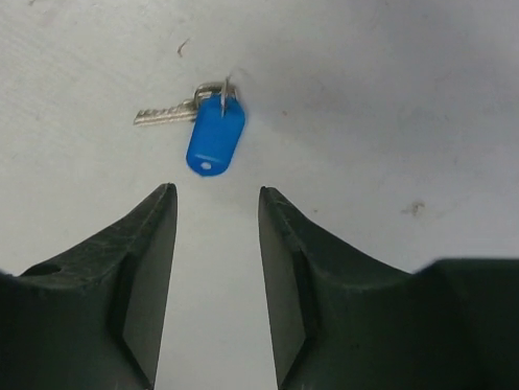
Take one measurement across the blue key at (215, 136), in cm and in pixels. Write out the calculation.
True span: about 2.2 cm
Edge pixels: (193, 130), (237, 142)
Span in pixels = sqrt((237 - 193)^2 + (142 - 130)^2) = 46 px
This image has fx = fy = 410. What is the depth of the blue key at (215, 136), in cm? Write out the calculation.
Distance from the camera = focal length * true span / span in pixels = 410 * 2.2 / 46 = 19.6 cm
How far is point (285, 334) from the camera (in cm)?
9.2
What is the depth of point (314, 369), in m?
0.07
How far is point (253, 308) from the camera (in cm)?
28.3
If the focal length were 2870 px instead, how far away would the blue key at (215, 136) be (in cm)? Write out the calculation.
Distance from the camera = focal length * true span / span in pixels = 2870 * 2.2 / 46 = 137.3 cm
